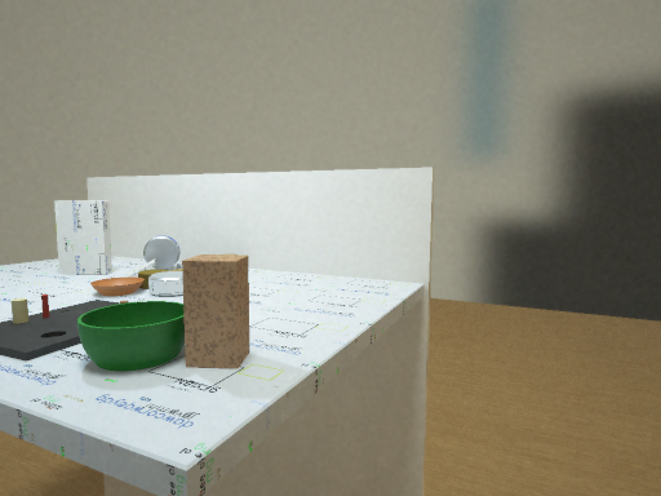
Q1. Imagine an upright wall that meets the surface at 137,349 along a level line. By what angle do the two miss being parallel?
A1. 14°

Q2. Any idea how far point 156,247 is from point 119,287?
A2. 30 cm

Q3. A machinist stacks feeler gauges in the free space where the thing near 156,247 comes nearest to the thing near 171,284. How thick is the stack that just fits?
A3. 24 cm

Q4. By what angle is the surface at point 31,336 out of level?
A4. 0°

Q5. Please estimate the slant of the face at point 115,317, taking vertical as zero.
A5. 6°

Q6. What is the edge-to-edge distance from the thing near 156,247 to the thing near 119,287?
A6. 21 cm

